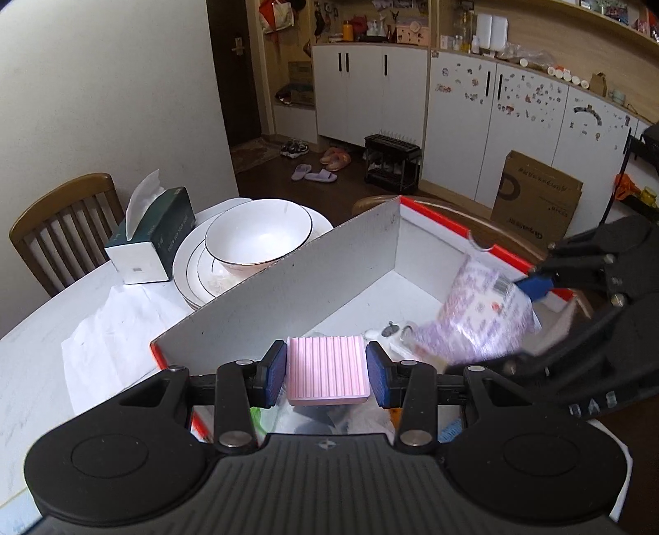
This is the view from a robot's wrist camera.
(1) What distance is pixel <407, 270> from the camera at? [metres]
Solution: roughly 0.365 metres
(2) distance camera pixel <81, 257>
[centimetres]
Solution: roughly 86.0 centimetres
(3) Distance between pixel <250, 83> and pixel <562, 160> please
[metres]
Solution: roughly 2.646 metres
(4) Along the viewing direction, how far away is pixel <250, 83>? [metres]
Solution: roughly 2.473 metres
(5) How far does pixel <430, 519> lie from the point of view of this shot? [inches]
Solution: roughly 1.4 inches
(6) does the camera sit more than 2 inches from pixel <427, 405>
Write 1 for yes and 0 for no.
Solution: 1
